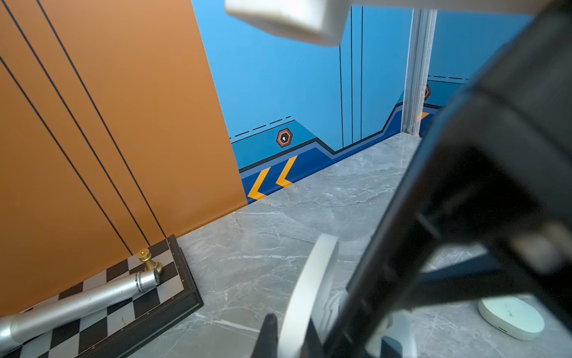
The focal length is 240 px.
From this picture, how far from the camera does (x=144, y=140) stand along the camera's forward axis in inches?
18.34

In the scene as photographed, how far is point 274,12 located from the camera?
62 millimetres

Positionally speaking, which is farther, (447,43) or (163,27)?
(447,43)

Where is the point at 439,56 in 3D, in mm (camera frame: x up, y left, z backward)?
(320, -430, -684)

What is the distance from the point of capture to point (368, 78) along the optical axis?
2.244ft

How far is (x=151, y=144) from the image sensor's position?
474mm

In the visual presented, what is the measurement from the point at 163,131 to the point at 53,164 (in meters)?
0.178

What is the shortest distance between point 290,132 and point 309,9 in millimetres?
566

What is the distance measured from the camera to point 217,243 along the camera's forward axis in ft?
1.652

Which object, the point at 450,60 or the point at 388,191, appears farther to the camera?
the point at 450,60

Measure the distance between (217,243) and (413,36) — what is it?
738 millimetres

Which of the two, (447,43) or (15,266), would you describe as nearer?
(15,266)

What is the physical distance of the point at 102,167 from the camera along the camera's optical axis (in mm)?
449

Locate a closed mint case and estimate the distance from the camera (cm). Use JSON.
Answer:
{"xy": [512, 317], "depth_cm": 28.0}

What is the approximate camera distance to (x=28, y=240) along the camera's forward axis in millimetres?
430

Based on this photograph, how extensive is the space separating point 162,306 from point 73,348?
0.116 meters

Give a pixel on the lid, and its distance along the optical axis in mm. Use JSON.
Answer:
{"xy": [314, 272], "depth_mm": 89}

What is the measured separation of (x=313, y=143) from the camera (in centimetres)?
67.0

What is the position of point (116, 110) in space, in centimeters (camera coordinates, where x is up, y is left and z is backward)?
(11.1, 29.3, -42.9)
